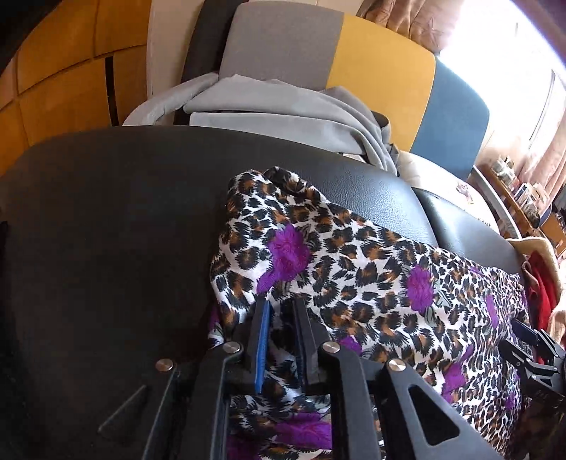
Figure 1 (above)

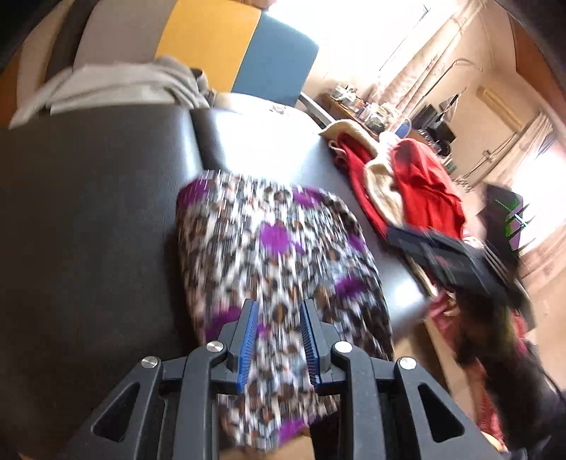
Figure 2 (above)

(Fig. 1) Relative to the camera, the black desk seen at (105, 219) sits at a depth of 5.5 inches.
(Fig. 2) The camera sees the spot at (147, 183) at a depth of 8.6 inches.
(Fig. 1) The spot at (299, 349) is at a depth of 3.2 inches.
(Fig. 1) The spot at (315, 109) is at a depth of 17.6 inches.
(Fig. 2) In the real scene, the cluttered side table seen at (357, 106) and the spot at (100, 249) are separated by 63.8 inches, point to point.
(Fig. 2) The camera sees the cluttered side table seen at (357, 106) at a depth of 48.8 inches.
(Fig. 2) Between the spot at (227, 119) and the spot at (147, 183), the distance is 9.9 inches.
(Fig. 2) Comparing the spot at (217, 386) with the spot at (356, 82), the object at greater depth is the spot at (356, 82).
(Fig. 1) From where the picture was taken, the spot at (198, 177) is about 7.4 inches away.
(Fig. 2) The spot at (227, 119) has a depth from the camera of 15.0 inches.
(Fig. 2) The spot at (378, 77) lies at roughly 48.3 inches from the camera.
